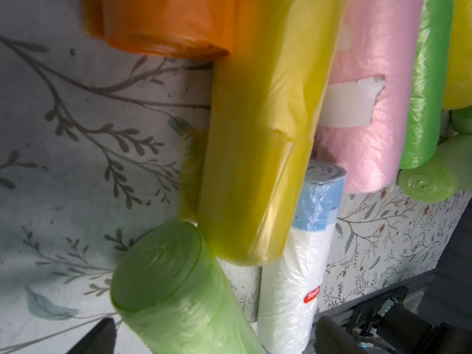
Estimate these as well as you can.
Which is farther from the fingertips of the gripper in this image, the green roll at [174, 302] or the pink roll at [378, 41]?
pink roll
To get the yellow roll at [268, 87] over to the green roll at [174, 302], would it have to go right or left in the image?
left
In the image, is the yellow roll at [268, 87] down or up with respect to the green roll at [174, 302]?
up
